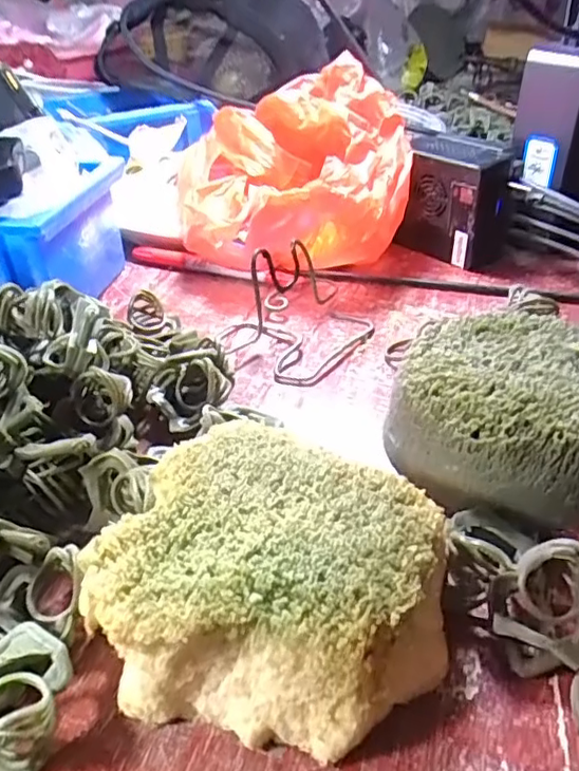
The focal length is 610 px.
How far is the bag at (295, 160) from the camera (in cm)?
43.7
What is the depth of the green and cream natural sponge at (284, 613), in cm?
21.3
